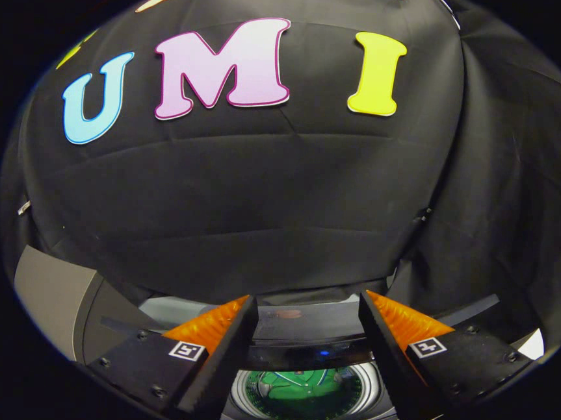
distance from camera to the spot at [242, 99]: 18.0 in
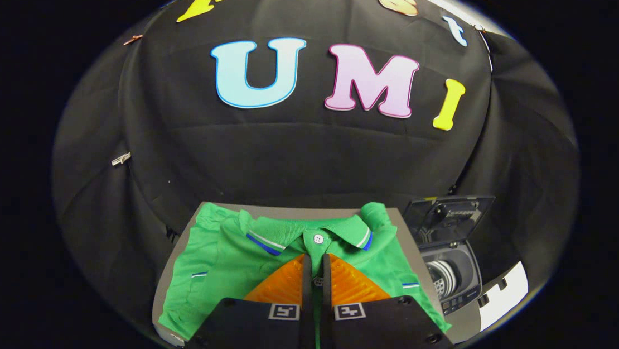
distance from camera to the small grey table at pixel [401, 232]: 9.6 in
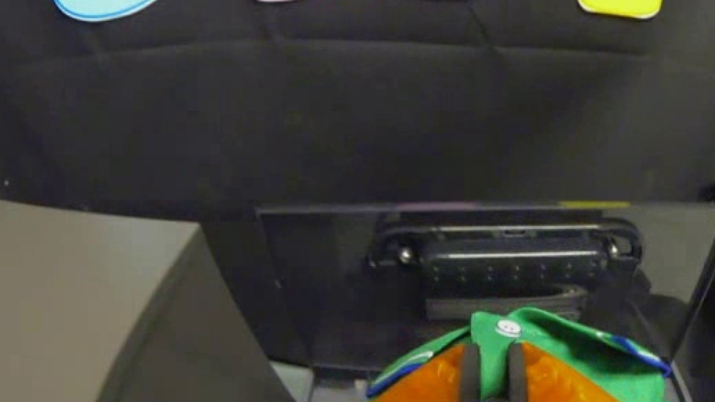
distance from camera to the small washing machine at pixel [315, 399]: 16.9 in
